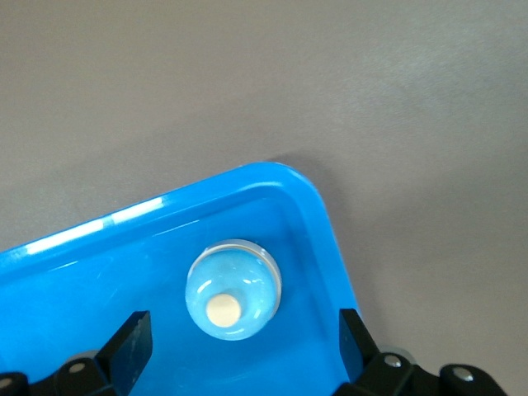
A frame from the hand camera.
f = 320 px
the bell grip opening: 6.1 centimeters
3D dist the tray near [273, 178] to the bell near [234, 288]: 6.8 centimeters
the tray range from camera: 18.4 centimeters
